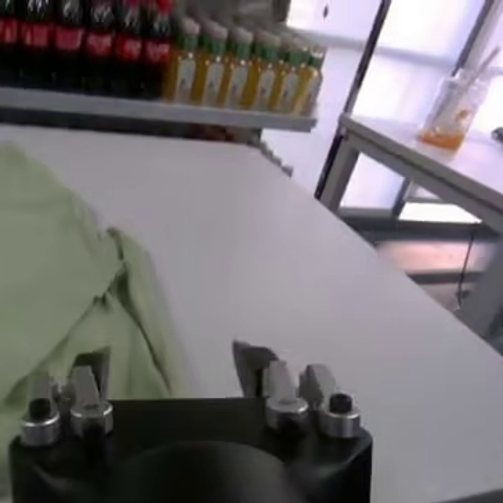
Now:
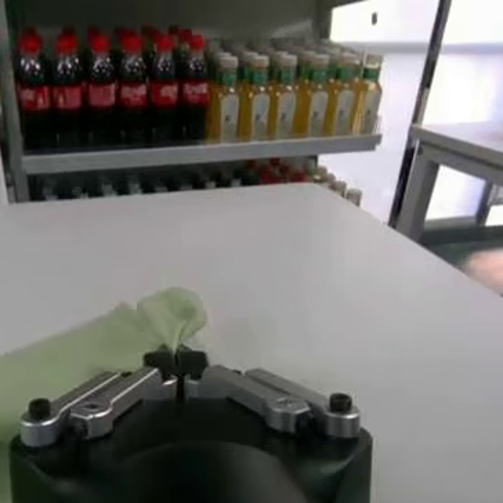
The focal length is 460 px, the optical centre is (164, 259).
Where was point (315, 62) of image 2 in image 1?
[268, 43]
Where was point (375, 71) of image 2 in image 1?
[319, 60]
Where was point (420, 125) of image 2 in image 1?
[350, 115]
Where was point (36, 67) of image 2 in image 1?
[7, 1]
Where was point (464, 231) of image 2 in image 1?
[380, 221]
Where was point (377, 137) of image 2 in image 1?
[314, 121]
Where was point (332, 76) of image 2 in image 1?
[282, 58]
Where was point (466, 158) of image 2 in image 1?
[384, 151]
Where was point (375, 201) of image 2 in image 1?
[304, 179]
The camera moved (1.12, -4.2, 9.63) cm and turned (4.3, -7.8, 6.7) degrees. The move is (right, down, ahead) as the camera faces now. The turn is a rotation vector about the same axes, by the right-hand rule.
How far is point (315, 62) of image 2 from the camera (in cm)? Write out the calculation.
Match in image 1: (268, 43)
Lens distortion: small
Without the rotation = (268, 43) rotated by (-4.3, 7.8, -6.7) degrees = (307, 63)
Parallax in x = 307 − 315 = -8 px, too small to triangulate
Depth ≈ 105.3 cm
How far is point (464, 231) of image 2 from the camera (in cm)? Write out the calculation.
Match in image 1: (380, 221)
Lens distortion: small
Without the rotation = (380, 221) rotated by (-4.3, 7.8, -6.7) degrees = (456, 223)
Parallax in x = 456 − 464 = -8 px, too small to triangulate
Depth ≈ 223.5 cm
